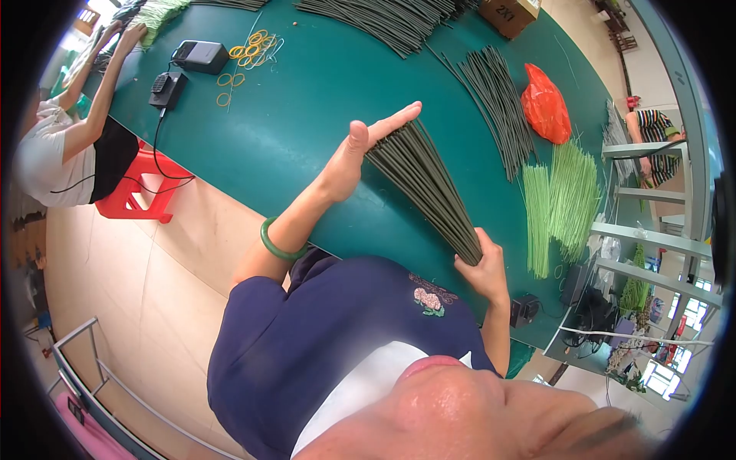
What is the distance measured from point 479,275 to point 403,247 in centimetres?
14.6

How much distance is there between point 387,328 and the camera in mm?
231

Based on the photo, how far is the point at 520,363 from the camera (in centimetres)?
62.7

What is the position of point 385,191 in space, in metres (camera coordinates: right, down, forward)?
(0.029, -0.067, 0.409)

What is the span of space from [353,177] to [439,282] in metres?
0.291

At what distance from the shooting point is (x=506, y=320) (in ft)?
1.162

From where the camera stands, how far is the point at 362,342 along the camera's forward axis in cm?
20.5

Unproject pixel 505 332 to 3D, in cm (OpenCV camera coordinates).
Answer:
(25.4, 19.1, 35.5)

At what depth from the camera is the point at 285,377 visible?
0.150 metres

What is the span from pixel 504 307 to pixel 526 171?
0.315 meters

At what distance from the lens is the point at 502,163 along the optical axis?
1.420ft

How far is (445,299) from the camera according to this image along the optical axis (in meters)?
0.310

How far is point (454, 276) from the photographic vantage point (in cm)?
45.6

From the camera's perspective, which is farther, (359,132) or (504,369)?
(504,369)

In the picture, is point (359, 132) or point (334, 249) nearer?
point (359, 132)

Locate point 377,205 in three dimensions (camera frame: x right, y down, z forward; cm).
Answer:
(1.4, -4.2, 40.5)

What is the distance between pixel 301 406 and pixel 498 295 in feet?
1.117

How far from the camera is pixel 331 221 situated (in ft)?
1.328

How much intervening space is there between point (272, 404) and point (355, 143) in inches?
9.37

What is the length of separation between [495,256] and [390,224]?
0.189m
